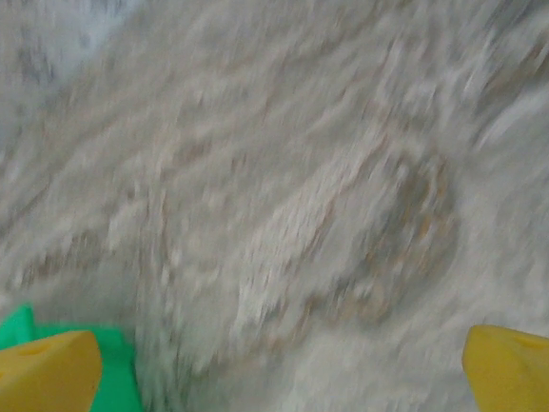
Checking: how far is the green bin at pixel <115, 396> from my camera right now (mm)? Digits only.
Answer: 242
Given the spot at <123, 189> and the spot at <495, 29>, return the one closer to the camera.
Answer: spot at <495, 29>
Can you measure the spot at <358, 178> to the green bin at pixel <115, 396> (mm)? Digits only.
Answer: 212
